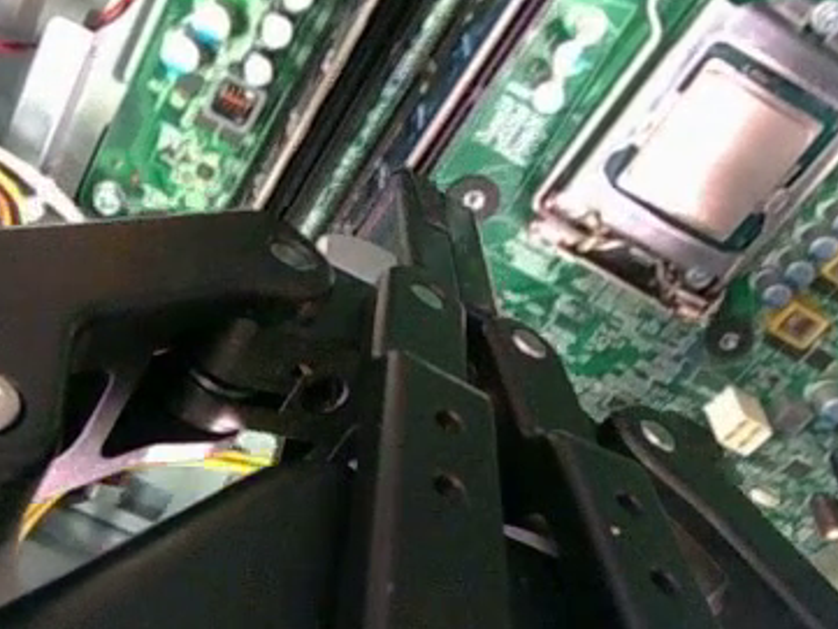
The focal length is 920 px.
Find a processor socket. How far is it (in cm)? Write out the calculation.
Location: (685, 172)
Edges: (602, 269), (809, 34)
Span in the image = √((809 − 602)² + (269 − 34)²) = 313 px
Real span ≈ 6.6 cm
Distance from the camera = focal length × real span ÷ span in the image = 920 × 6.6 ÷ 313 = 19.4 cm
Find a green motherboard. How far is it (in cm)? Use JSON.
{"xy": [774, 170], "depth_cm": 19.7}
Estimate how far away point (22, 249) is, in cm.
9.4
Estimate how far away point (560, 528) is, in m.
0.095
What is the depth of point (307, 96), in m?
0.182
